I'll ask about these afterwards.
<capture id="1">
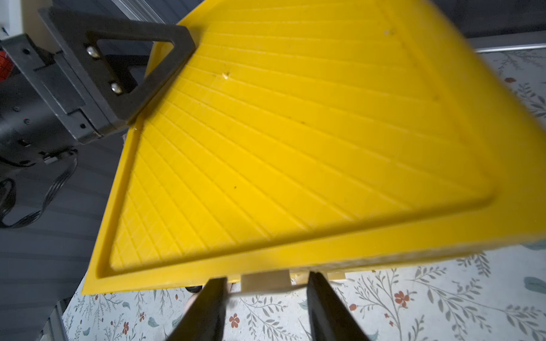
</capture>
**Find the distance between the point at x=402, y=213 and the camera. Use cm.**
5.8

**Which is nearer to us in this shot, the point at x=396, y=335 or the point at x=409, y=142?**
point at x=409, y=142

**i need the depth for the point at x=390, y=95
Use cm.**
7.0

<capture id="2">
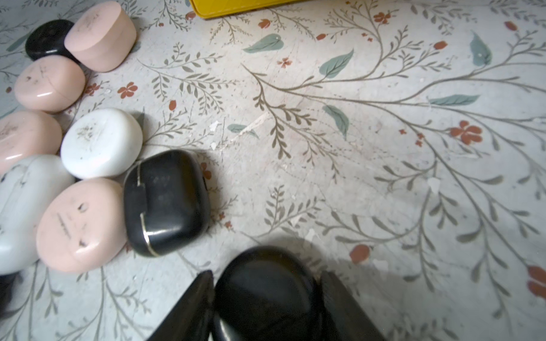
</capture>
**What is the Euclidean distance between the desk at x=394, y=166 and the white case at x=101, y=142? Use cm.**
18.0

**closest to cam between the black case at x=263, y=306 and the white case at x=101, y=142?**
black case

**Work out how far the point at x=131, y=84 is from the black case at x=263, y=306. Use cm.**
19.0

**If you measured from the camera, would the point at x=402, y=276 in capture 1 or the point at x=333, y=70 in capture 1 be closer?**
point at x=333, y=70 in capture 1

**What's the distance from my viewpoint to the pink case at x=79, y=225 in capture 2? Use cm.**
10.6

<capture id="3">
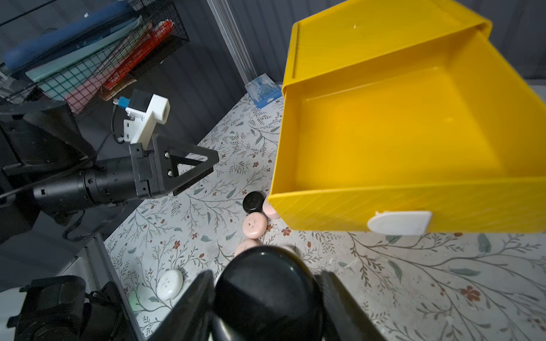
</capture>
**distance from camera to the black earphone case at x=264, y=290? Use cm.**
8.3

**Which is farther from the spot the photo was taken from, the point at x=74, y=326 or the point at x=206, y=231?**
point at x=206, y=231

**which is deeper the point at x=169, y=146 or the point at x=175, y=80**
point at x=175, y=80

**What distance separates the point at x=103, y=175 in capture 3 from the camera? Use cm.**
23.9

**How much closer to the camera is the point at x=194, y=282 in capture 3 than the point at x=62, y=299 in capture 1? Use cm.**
45.1

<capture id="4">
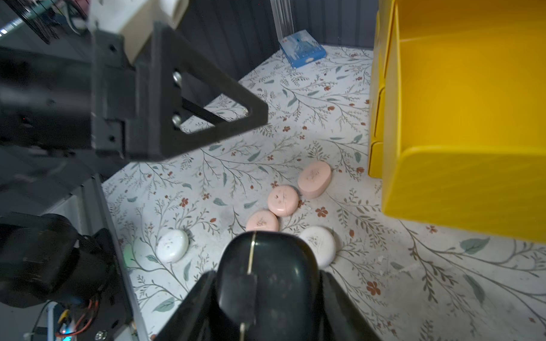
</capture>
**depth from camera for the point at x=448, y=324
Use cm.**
20.5

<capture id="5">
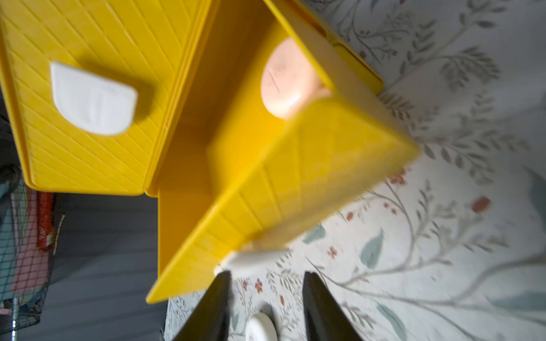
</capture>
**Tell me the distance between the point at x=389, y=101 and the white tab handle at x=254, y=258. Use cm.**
15.9

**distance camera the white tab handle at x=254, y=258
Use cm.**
11.9

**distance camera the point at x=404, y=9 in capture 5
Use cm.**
17.2

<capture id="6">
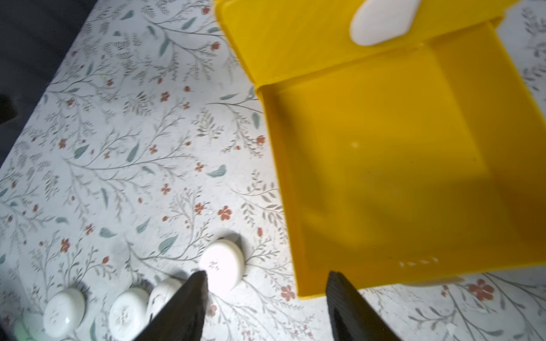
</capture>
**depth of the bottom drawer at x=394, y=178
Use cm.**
20.5

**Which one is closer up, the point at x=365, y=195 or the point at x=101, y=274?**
point at x=365, y=195

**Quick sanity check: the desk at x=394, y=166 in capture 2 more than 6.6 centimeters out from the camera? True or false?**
True.

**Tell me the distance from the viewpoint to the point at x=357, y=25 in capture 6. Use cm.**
12.2

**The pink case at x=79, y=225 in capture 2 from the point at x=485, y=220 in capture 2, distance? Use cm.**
21.2

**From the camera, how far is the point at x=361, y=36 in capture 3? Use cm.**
24.5

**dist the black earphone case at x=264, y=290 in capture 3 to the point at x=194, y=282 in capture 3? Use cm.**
3.0

